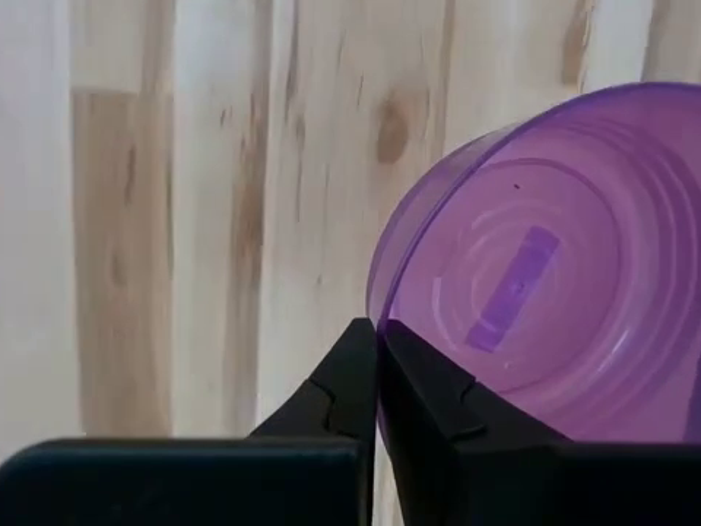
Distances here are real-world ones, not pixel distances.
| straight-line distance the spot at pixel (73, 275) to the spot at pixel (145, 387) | 67 millimetres |
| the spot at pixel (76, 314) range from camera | 223 millimetres |
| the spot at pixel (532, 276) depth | 150 millimetres |
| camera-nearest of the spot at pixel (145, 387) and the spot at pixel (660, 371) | The spot at pixel (660, 371) |
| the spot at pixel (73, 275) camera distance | 220 millimetres |
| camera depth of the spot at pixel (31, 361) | 221 millimetres |
